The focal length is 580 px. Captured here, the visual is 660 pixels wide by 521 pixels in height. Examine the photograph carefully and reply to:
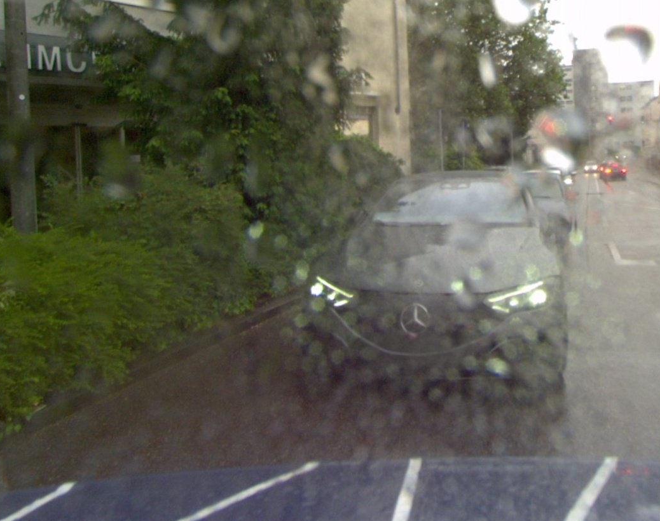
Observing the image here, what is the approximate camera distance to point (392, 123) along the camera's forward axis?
17.5m

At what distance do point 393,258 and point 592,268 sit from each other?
570 centimetres

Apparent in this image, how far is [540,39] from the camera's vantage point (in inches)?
982

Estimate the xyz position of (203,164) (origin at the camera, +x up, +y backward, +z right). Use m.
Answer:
(1.06, -6.46, -1.30)

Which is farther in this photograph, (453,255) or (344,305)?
(453,255)

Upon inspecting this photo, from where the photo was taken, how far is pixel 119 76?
23.5ft

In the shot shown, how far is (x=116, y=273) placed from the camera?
16.2 ft

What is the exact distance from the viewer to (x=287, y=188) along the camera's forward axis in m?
7.06

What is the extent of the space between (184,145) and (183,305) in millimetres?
1991

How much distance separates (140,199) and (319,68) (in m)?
2.92

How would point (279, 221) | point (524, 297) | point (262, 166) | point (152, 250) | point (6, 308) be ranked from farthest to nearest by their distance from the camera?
point (279, 221) > point (262, 166) > point (152, 250) > point (6, 308) > point (524, 297)

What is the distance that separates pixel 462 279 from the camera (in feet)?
12.8

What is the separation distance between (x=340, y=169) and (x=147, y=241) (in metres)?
3.92

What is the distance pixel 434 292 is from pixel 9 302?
2.72 m

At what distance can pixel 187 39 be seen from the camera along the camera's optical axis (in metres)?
7.92

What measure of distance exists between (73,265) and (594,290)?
5976 mm

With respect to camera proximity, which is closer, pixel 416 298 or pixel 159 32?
pixel 416 298

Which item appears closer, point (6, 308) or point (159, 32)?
point (6, 308)

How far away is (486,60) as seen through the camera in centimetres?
2812

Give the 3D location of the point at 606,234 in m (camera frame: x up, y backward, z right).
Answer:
(0.59, -12.88, 6.61)

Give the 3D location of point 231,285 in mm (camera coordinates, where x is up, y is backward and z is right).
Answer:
(-211, -6074, -905)

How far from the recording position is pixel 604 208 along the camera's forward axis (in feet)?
63.2

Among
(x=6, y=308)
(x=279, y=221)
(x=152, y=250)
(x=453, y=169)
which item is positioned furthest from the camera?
(x=453, y=169)
